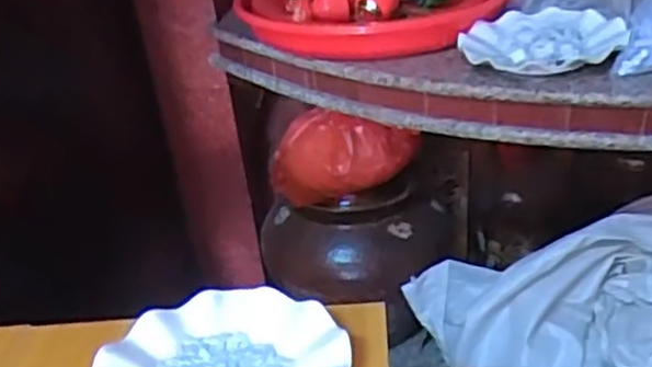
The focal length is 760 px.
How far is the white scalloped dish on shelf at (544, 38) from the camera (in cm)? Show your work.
Opposite edges: (457, 42), (627, 42)
True span ≈ 19.3 cm
Span in the image = 627 - 457 = 170 px
Depth = focal length × true span / span in the image = 760 × 19.3 / 170 = 86.3 cm
